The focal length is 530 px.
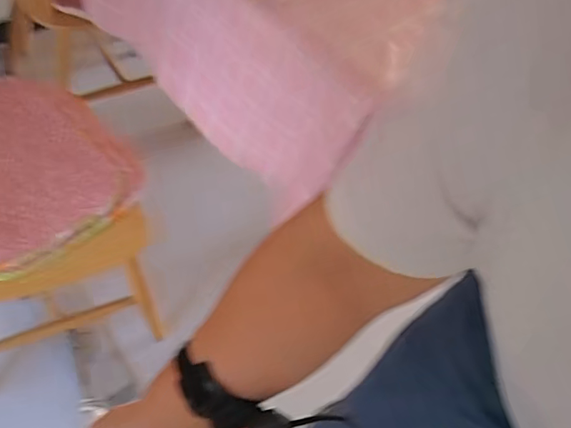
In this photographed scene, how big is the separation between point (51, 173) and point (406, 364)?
0.663 m

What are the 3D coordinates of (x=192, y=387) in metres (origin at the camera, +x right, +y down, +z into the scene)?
(-0.074, 0.137, 0.403)

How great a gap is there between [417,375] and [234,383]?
0.283 m

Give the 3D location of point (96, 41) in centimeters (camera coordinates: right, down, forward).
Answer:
(-62.6, -56.8, 171.1)

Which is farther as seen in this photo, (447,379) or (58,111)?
(58,111)

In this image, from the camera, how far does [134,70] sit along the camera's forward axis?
5.818ft

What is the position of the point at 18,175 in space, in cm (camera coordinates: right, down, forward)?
(-48.2, -7.3, 89.4)

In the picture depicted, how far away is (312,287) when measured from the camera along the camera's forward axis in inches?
14.68

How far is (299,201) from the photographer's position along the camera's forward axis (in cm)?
89.9

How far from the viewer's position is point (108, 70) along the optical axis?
184.7 cm

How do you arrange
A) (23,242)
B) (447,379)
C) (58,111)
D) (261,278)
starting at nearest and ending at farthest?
(261,278)
(447,379)
(23,242)
(58,111)

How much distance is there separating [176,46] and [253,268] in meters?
0.727

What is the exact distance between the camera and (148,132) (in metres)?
1.461

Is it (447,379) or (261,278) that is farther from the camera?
(447,379)

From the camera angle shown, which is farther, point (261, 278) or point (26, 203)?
point (26, 203)

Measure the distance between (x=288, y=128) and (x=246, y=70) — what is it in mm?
115

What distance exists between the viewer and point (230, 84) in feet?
2.999

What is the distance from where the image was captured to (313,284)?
1.222ft

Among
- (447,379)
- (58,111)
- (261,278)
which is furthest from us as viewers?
(58,111)

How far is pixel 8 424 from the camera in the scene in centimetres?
99.9

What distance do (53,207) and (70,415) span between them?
1.627 feet

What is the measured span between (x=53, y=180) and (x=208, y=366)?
63.4 centimetres

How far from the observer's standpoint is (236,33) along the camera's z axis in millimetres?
831
